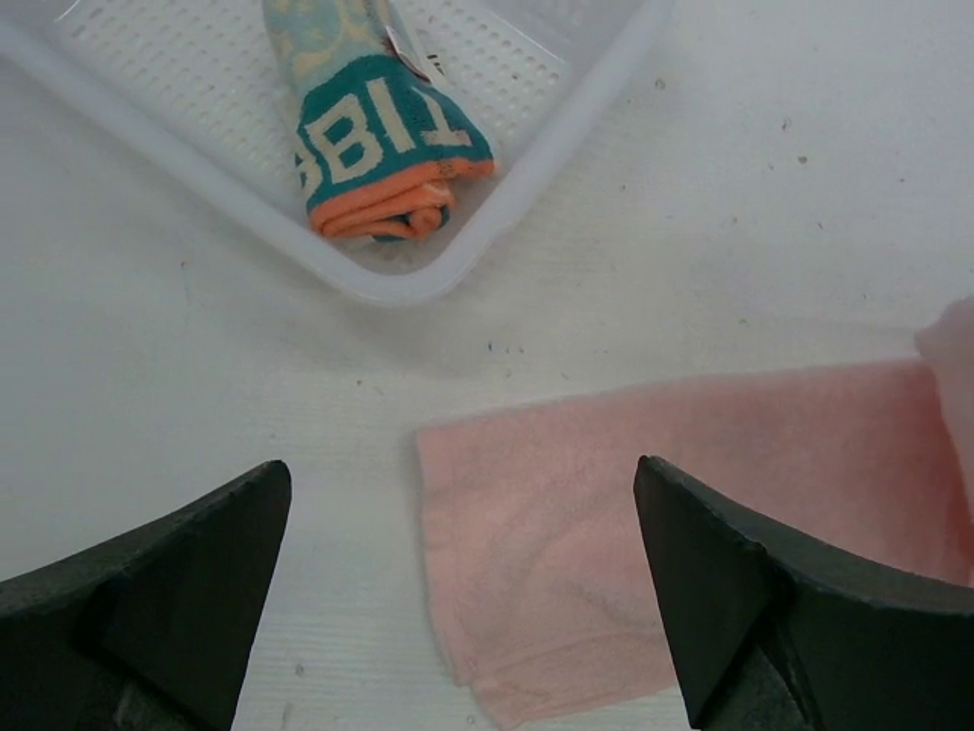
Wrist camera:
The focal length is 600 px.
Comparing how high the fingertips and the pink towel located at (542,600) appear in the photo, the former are higher.
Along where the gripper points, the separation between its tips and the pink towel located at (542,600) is 0.041m.
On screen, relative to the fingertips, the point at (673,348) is higher.
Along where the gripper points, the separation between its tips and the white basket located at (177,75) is 0.297m.
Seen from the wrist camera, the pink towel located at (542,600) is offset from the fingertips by 0.033m right.
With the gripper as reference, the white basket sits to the left.
